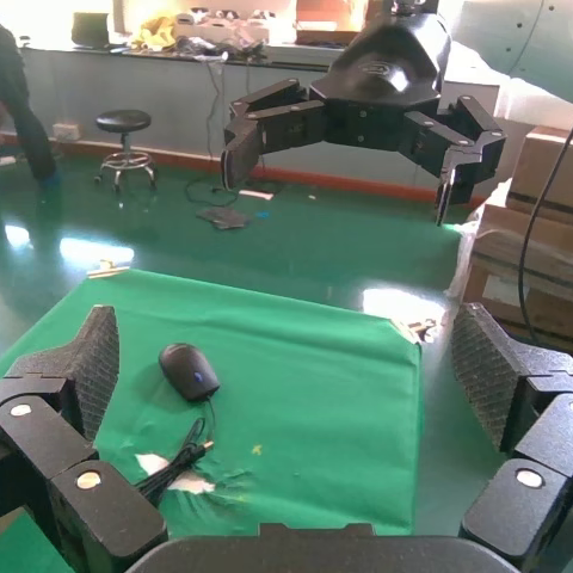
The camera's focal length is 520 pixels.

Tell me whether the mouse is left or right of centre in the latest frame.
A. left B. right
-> A
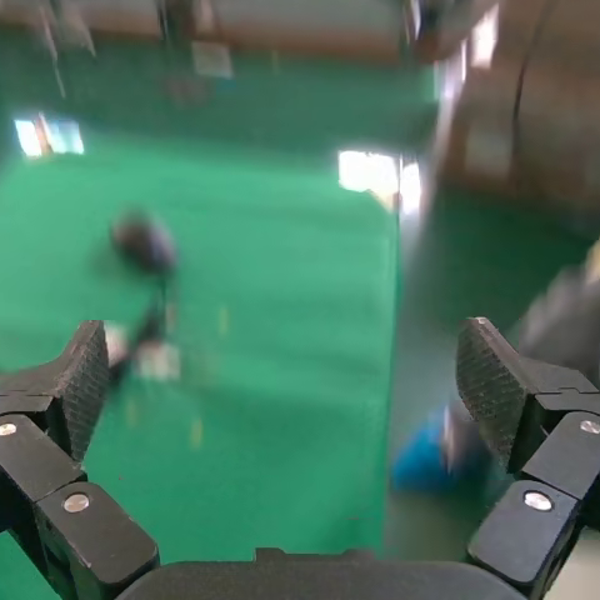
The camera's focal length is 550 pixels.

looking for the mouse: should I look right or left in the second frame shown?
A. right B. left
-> B
